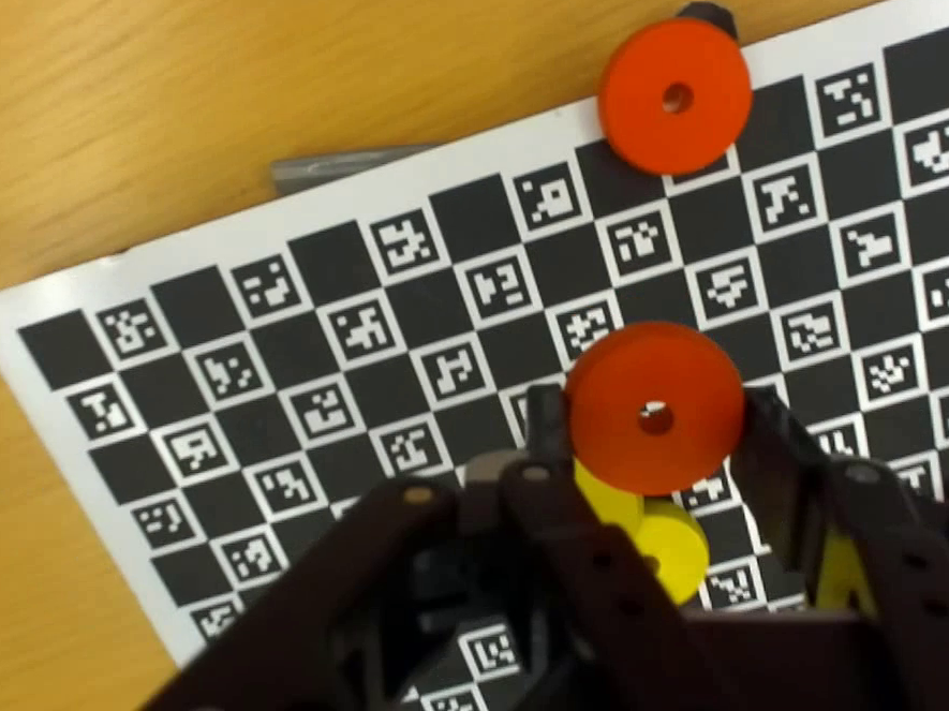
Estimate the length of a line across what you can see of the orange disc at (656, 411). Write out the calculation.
Actual span ~ 3.6 cm
Edges: (647, 322), (665, 493)
Apparent span = sqrt((665 - 647)**2 + (493 - 322)**2) = 172 px
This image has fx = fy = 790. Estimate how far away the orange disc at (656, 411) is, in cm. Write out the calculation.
Depth = focal length * actual span / apparent span = 790 * 3.6 / 172 = 16.5 cm
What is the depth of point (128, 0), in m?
0.211
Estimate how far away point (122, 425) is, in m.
0.227
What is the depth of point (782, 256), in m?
0.215
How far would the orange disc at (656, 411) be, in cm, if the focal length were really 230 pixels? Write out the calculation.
Depth = focal length * actual span / apparent span = 230 * 3.6 / 172 = 4.8 cm
